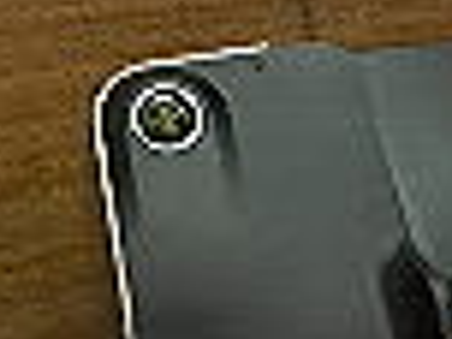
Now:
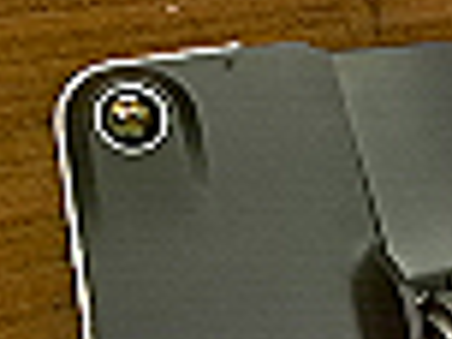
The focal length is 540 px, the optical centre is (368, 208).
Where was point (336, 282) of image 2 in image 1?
[366, 277]
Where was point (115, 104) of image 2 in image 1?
[152, 103]
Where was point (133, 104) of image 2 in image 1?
[169, 103]
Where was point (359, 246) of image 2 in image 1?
[390, 242]
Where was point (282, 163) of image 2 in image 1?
[312, 161]
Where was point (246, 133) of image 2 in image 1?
[277, 132]
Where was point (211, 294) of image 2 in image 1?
[245, 289]
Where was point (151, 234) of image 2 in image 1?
[187, 231]
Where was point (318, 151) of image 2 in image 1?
[346, 149]
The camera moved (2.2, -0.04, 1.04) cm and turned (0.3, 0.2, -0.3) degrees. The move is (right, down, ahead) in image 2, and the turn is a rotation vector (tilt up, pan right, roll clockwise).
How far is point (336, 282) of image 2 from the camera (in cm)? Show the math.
Match in image 1: (366, 277)
Lens distortion: small
With the camera's turn undone = (366, 277) rotated by (-0.3, -0.2, 0.3) degrees = (364, 280)
Disparity in x = 364 - 336 = 28 px
Pixels from centre = 364 - 368 = -4 px
Depth = (focal length * move right - pixels from centre * move ahead) / disparity = (540 * 2.2 - (-4) * 1.04) / 28 = (1188 - (-4.16)) / 28 = 1192.16 / 28 = 42.6 cm
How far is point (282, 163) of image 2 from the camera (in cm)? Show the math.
Match in image 1: (312, 161)
Lens distortion: small
With the camera's turn undone = (312, 161) rotated by (-0.3, -0.2, 0.3) degrees = (310, 164)
Disparity in x = 310 - 282 = 28 px
Pixels from centre = 310 - 368 = -58 px
Depth = (focal length * move right - pixels from centre * move ahead) / disparity = (540 * 2.2 - (-58) * 1.04) / 28 = (1188 - (-60.32)) / 28 = 1248.32 / 28 = 44.6 cm
